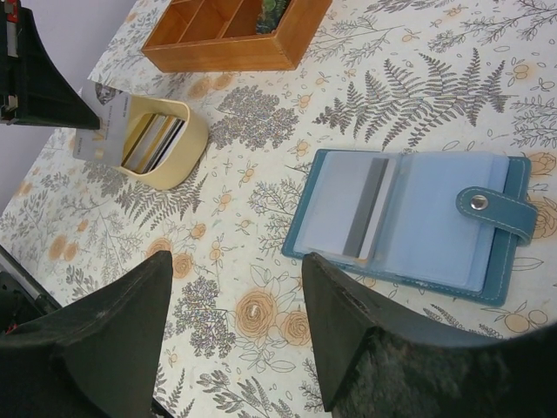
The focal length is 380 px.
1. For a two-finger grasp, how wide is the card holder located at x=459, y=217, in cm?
9.7 cm
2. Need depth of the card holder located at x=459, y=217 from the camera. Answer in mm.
246 mm
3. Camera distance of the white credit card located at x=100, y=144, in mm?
406 mm
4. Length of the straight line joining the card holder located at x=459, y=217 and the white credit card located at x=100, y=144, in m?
0.344 m
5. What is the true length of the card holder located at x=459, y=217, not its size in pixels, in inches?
6.5 in
